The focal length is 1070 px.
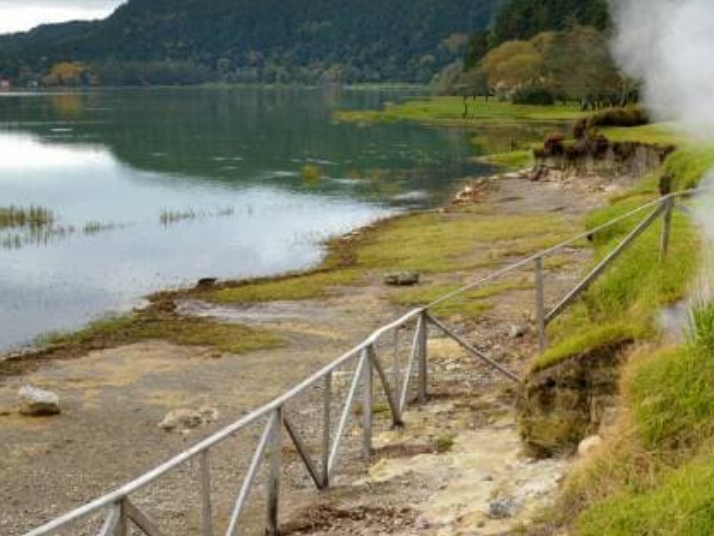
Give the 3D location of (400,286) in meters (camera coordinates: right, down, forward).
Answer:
(1.20, 0.48, 29.07)

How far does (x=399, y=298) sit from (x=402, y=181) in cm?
3387

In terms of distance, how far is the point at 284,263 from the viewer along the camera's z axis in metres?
36.0

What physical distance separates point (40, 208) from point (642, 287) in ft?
123

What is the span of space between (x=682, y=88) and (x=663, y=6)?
127 centimetres

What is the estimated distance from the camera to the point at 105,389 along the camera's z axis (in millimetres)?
20542

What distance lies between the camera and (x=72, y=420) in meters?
18.5

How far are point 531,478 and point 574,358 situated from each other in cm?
160

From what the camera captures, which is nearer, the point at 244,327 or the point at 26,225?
the point at 244,327

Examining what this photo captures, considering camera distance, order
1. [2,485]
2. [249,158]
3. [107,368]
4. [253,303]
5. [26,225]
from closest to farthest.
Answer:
[2,485]
[107,368]
[253,303]
[26,225]
[249,158]

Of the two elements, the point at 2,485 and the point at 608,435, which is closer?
the point at 608,435

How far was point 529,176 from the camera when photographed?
58392 mm

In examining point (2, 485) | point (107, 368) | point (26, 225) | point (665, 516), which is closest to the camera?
point (665, 516)

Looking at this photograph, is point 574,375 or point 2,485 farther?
point 2,485

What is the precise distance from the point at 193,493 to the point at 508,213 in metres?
31.1

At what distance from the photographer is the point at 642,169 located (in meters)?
48.8

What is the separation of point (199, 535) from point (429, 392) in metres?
5.97

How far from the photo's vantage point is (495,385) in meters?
17.7

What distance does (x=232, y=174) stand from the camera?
6537 cm

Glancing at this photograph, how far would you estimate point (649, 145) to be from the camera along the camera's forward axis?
49477 millimetres

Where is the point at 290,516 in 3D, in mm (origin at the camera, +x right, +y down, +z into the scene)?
(-751, 2825, 12391)

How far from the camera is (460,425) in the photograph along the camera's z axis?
15.2 meters

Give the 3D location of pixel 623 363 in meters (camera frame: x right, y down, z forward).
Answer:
(2.96, 1.05, 11.84)
